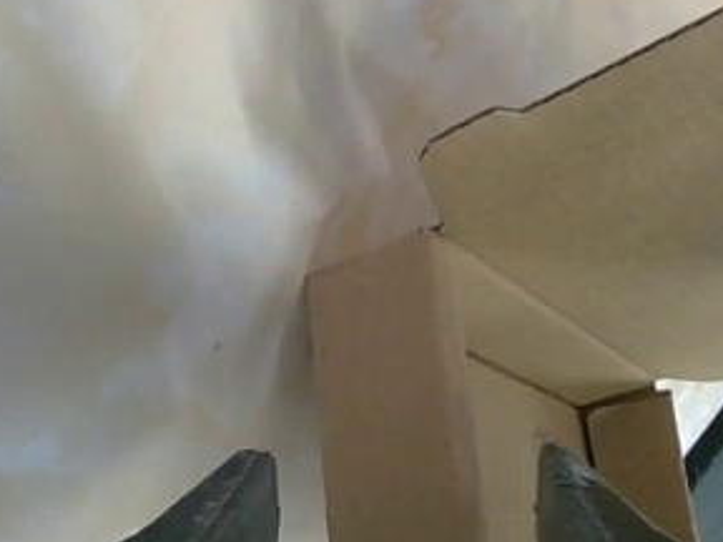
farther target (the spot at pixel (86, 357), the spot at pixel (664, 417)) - the spot at pixel (664, 417)
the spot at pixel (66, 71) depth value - 132 mm
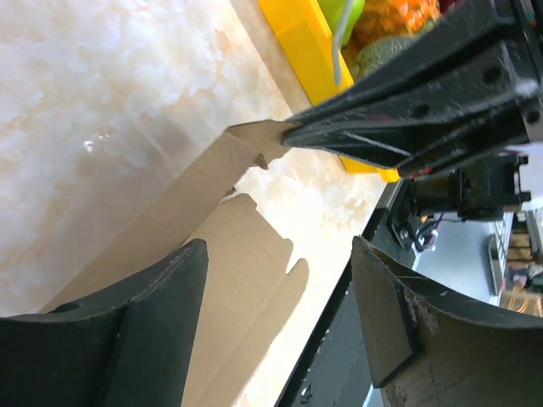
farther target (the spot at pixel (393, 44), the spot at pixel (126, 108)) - the spot at pixel (393, 44)
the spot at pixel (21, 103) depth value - 185 mm
